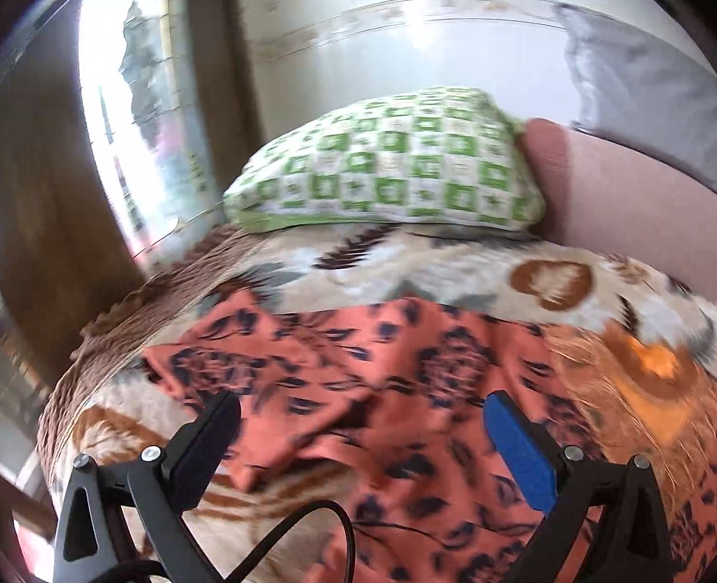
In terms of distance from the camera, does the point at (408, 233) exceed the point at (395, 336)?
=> yes
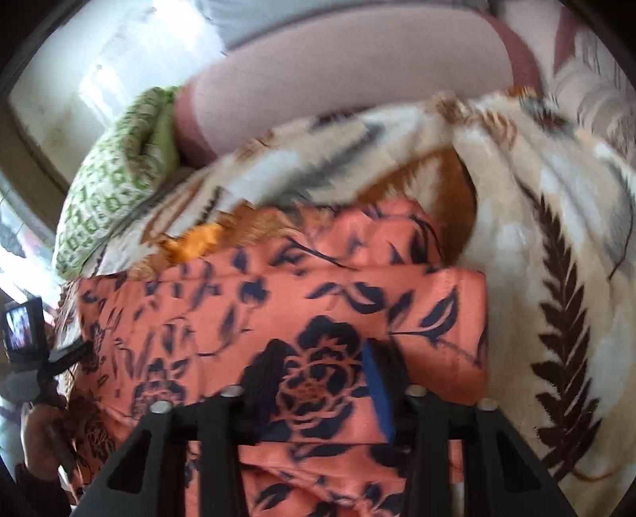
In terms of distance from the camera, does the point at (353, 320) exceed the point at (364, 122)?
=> no
